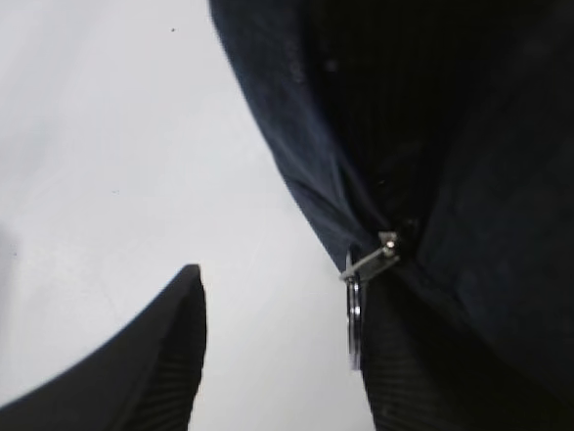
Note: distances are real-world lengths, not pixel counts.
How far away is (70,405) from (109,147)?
21.8cm

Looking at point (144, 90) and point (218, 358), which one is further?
point (144, 90)

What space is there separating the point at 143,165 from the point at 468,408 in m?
0.217

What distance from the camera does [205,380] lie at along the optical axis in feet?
0.630

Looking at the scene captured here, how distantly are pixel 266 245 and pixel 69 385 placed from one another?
14.2cm

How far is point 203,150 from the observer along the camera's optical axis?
24.4 cm

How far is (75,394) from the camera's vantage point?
6.8cm

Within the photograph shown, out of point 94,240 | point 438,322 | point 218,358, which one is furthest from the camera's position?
point 94,240

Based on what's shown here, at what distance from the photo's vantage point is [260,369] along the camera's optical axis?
188 mm

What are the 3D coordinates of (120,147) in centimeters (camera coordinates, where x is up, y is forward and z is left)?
(3.7, 26.1, 9.1)

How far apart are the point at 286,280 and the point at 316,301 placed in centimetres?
1.6

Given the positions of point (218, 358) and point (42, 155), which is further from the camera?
point (42, 155)

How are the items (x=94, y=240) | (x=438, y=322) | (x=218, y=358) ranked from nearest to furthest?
(x=438, y=322) → (x=218, y=358) → (x=94, y=240)

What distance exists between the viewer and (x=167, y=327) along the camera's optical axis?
8.7 centimetres

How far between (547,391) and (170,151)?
8.38 inches

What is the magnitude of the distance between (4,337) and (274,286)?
13.0cm

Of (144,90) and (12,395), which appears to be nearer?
(12,395)

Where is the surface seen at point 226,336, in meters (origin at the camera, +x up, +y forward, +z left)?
(-0.049, 0.197, 0.025)

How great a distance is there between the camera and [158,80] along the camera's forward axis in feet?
0.907

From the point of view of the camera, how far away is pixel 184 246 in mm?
221

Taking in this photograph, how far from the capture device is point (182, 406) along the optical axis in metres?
0.095

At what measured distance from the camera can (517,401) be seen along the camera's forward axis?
0.218 feet

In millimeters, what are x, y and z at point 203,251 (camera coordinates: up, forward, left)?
(-16, 217, 38)
